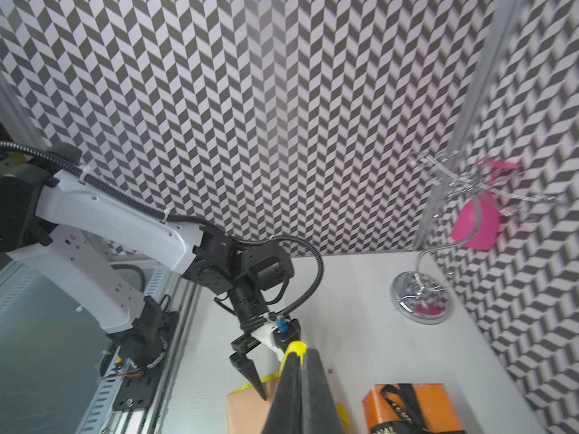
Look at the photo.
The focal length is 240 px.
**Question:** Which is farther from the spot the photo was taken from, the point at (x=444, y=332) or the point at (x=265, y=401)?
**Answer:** point at (x=444, y=332)

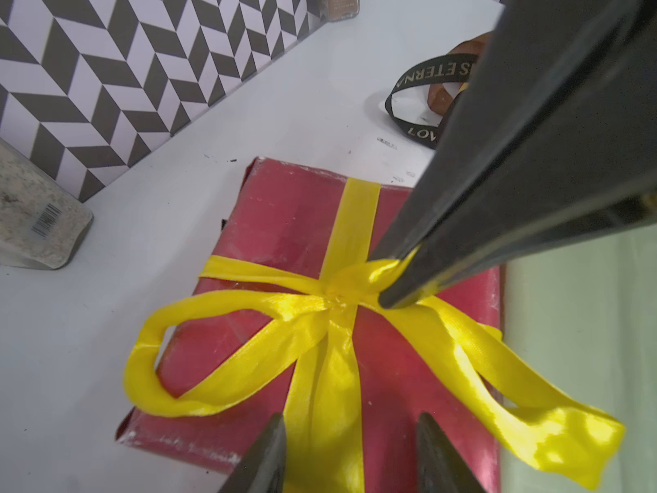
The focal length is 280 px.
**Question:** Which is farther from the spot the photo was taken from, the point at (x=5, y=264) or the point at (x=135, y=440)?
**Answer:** point at (x=5, y=264)

